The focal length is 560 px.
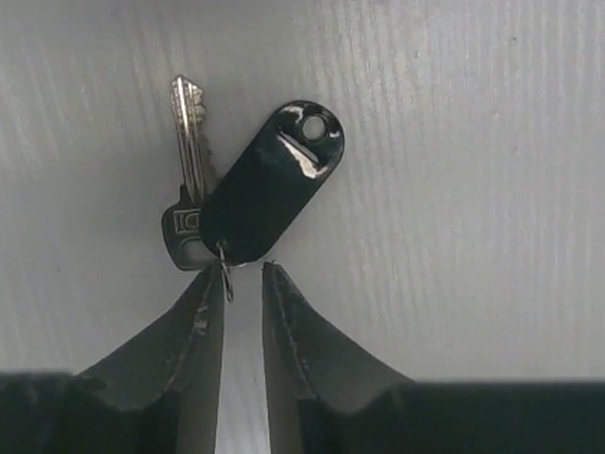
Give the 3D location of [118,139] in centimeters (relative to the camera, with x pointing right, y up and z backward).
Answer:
(-4.8, 2.3, -14.1)

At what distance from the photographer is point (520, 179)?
0.154 metres

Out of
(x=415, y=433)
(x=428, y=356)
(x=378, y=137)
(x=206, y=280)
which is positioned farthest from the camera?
(x=428, y=356)

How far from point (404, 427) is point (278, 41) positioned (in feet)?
0.394

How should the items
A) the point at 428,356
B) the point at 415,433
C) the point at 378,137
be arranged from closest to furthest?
the point at 415,433 → the point at 378,137 → the point at 428,356

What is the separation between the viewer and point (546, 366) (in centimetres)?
17.2

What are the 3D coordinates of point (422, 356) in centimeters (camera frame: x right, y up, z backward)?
(3.4, -3.7, -16.8)

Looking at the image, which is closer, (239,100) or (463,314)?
(239,100)

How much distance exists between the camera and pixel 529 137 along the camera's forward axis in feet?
0.494

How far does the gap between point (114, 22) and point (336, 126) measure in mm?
61

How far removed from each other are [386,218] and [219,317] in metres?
0.058

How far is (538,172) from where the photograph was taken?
0.154 meters

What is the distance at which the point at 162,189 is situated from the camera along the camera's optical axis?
14.6 cm

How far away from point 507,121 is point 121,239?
106mm

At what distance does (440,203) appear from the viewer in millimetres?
154

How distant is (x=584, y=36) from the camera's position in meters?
0.144

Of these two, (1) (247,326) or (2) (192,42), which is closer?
(2) (192,42)

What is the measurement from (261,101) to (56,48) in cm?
5.3

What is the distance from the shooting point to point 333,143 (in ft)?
0.477

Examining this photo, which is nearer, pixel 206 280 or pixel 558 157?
pixel 206 280

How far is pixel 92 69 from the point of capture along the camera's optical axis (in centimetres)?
13.5

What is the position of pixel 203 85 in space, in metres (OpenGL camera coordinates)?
(-0.025, 0.036, -0.139)

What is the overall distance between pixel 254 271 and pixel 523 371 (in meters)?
0.085
